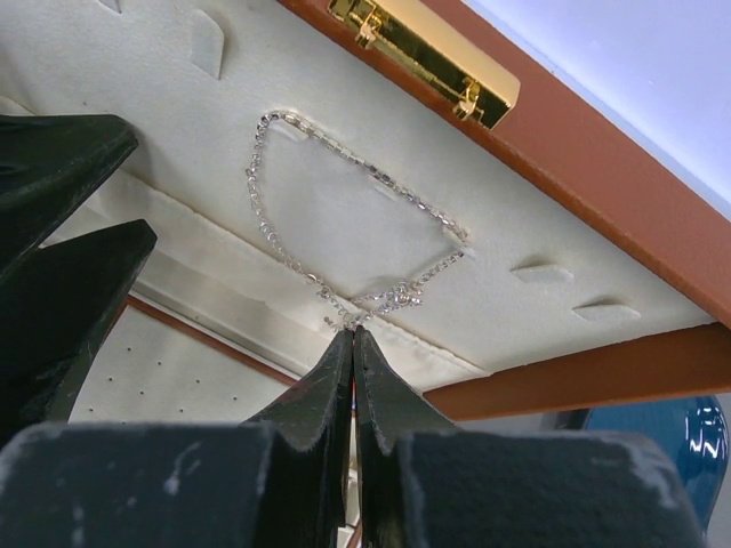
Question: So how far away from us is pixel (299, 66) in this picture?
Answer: 3.8 in

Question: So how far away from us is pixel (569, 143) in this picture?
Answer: 3.2 in

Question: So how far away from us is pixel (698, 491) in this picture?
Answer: 13.7 in

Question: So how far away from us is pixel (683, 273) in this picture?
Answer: 3.5 in

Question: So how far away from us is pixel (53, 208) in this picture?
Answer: 4.1 in

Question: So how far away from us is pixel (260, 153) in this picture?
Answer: 5.0 in

